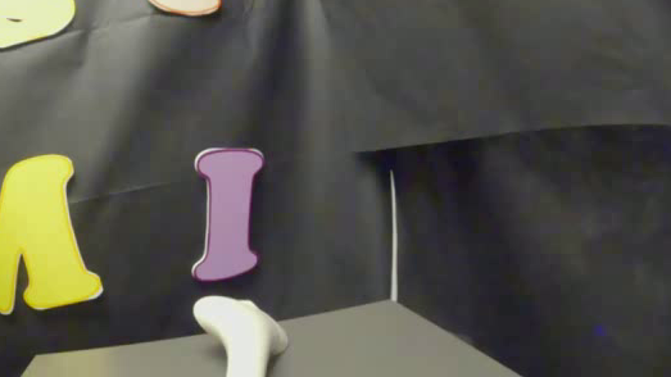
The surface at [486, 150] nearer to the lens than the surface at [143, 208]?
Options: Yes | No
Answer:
Yes
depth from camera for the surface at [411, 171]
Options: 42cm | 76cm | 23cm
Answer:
76cm
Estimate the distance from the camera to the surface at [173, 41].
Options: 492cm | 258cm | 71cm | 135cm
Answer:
71cm
